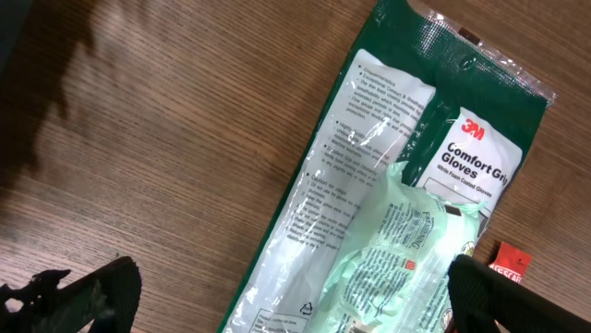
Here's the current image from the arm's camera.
State whether the gripper appears to the left or right of the pale green sachet at column 411, row 230 in the photo.
Answer:
left
The gripper should back off from the pack at column 423, row 77; which way should it move sideways?
Answer:
left
Considering only vertical motion in the image, which direction moves the gripper toward the pack at column 423, row 77?
Answer:
up
In this photo, would you say the pale green sachet at column 411, row 230 is down or up from the pack at column 423, row 77?
Answer:
down
